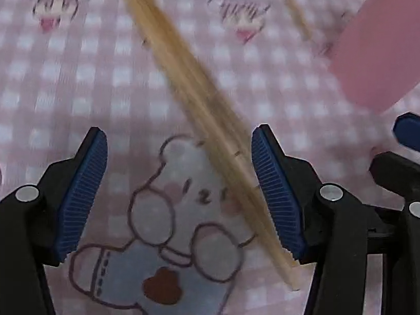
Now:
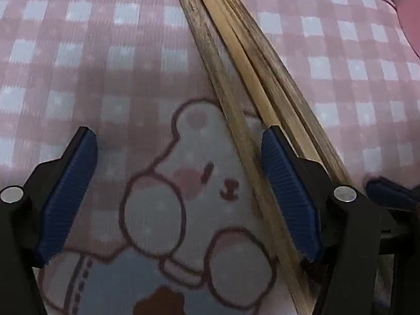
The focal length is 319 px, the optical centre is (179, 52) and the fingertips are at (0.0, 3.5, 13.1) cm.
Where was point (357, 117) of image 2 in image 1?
[294, 145]
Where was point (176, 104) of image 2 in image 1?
[162, 139]
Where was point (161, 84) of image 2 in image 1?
[151, 126]
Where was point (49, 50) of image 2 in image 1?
[65, 102]
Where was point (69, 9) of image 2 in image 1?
[78, 72]
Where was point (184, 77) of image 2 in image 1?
[167, 120]
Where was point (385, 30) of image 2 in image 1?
[317, 78]
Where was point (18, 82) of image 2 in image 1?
[44, 126]
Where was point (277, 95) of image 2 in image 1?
[233, 130]
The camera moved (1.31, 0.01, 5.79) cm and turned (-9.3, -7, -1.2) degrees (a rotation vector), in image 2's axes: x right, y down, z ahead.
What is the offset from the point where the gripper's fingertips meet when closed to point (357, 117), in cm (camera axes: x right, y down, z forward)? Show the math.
In image 1: (294, 145)
Lens distortion: too large to triangulate
Estimated depth ≈ 13.5 cm
Right of the camera ≈ 8.7 cm
Down from the camera ≈ 3.2 cm
Offset = (right, down, depth) − fingertips = (8.7, 3.2, 13.5) − (0.0, 3.5, 13.1) = (8.7, -0.3, 0.4) cm
Would the fingertips close on that exact spot? no
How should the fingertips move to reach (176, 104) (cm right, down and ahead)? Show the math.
In image 1: (162, 139)
Lens distortion: small
Without the rotation = (162, 139) rotated by (9.3, 7, 1.2) degrees = (200, 85)
Disparity in x = 200 − 176 = 24 px
Pixels from centre = 200 − 179 = 21 px
Depth = (focal length × move right − pixels from centre × move ahead) ÷ disparity = (319 × 1.31 − 21 × 5.79) ÷ 24 = (417.89 − 121.59) ÷ 24 = 296.3 ÷ 24 = 12.3 cm
Right of the camera = (x − centre x) × depth ÷ focal length = (176 − 179) × 12.3 ÷ 319 = -0.1 cm
Down from the camera = (y − centre y) × depth ÷ focal length = (104 − 52) × 12.3 ÷ 319 = 2.0 cm
Offset = (right, down, depth) − fingertips = (-0.1, 2.0, 12.3) − (0.0, 3.5, 13.1) = (-0.1, -1.5, -0.8) cm
Would the fingertips close on that exact spot? maybe
